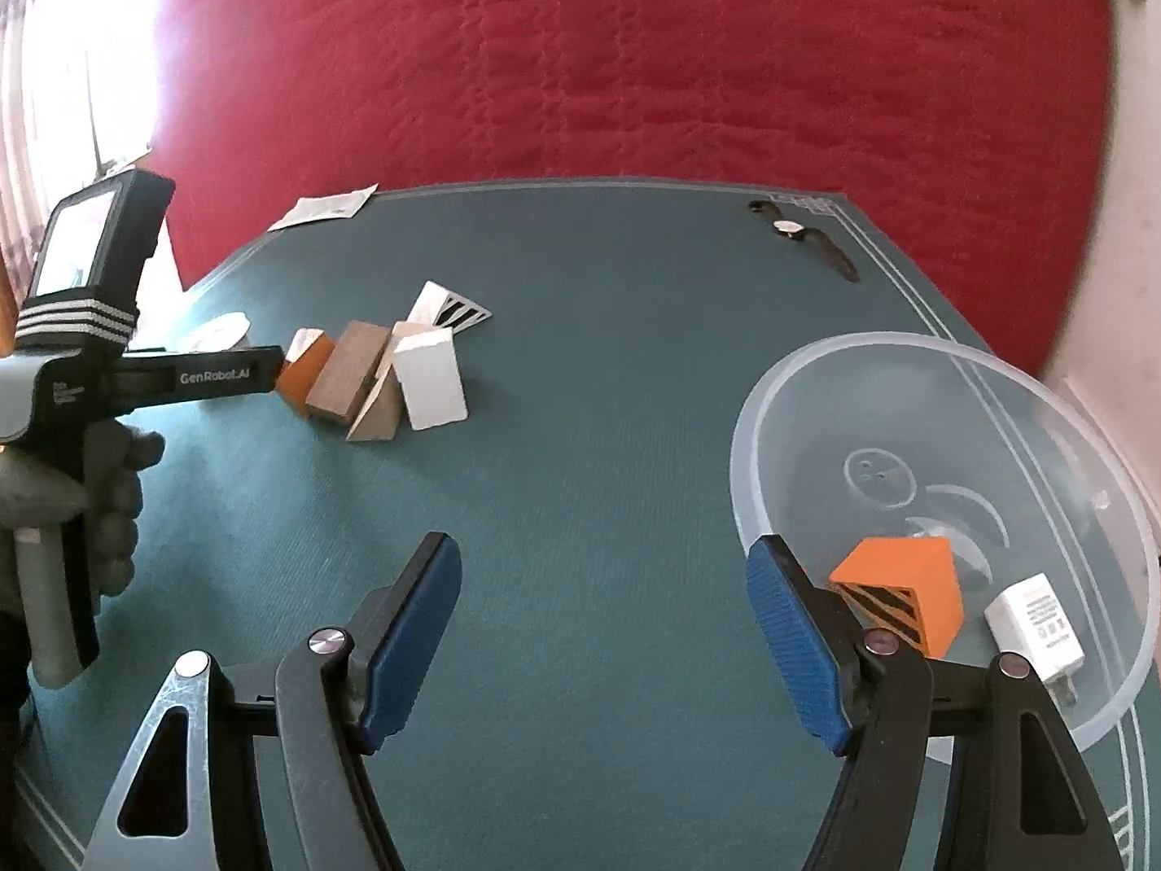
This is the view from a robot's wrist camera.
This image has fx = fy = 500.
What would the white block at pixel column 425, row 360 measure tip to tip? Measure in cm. 4.6 cm
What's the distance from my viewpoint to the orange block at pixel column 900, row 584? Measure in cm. 13.7 cm
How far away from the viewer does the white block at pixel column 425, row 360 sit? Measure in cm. 23.2 cm
